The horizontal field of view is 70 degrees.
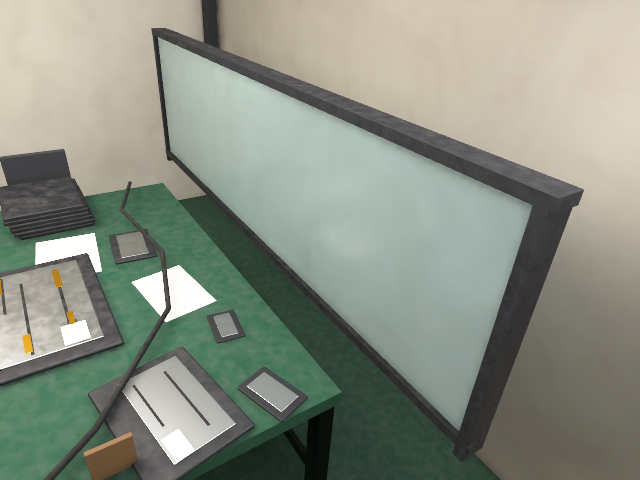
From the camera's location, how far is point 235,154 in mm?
2404

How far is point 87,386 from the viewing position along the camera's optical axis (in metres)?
1.60

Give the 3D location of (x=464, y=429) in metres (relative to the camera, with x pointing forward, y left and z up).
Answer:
(1.380, -0.438, -0.575)

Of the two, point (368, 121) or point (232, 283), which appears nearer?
point (368, 121)

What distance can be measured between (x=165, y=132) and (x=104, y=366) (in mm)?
2125

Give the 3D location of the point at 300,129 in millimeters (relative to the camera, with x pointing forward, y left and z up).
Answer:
(1797, 77, 437)

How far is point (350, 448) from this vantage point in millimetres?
2276

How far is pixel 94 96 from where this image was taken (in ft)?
12.22

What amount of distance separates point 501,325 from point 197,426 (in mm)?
982

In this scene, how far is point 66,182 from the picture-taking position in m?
2.70

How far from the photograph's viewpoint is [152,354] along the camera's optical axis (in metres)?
1.75

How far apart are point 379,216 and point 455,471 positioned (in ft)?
4.78

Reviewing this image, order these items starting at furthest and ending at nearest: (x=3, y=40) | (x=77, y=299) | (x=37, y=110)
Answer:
(x=37, y=110)
(x=3, y=40)
(x=77, y=299)

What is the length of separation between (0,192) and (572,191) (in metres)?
2.80

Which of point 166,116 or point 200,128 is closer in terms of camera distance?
point 200,128

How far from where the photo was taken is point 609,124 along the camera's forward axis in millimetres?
1412

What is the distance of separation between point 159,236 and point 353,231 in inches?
51.74

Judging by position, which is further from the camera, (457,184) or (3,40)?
(3,40)

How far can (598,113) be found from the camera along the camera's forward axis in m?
1.43

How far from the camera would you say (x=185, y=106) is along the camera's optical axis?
2895 millimetres

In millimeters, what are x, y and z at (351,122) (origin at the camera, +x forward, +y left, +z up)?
(1484, -103, 383)

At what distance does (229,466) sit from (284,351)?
780 mm

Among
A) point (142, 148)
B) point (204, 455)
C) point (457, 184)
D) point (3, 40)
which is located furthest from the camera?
point (142, 148)
